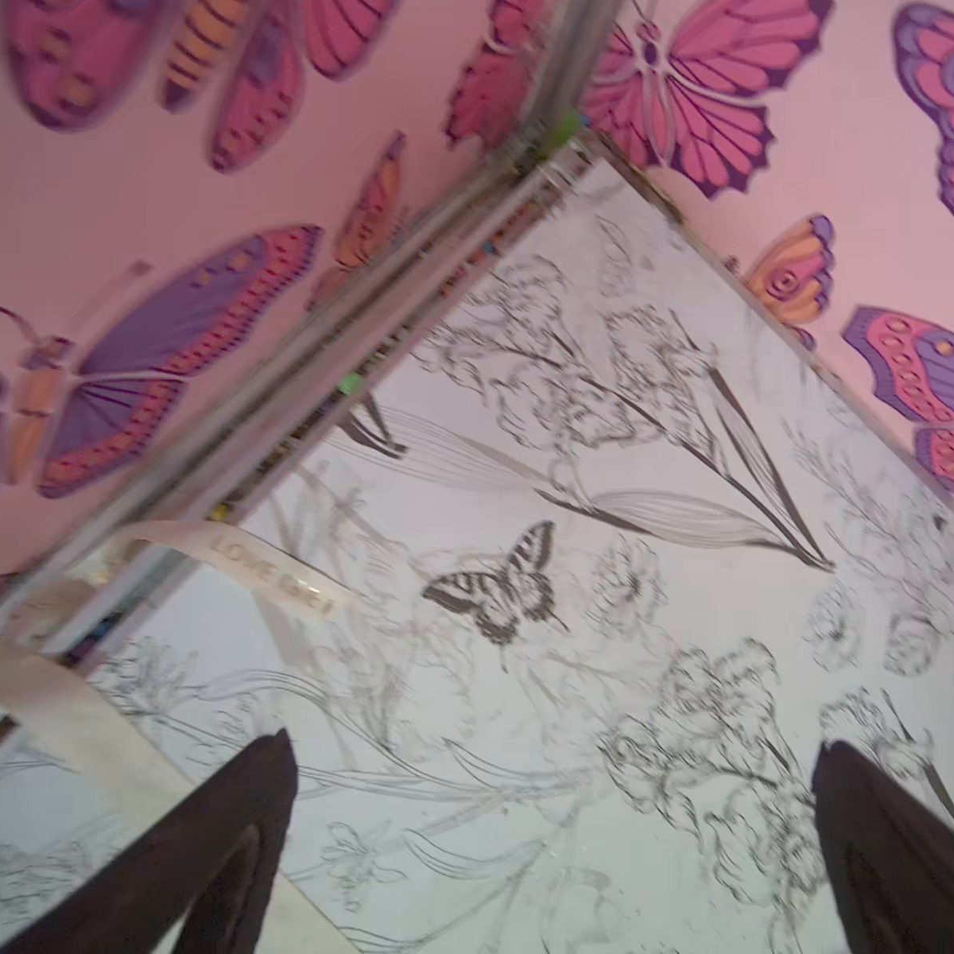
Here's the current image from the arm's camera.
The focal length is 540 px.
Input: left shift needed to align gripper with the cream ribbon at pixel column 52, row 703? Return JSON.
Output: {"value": true}
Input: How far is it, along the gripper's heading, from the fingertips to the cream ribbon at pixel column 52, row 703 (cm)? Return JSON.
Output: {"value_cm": 11.5}
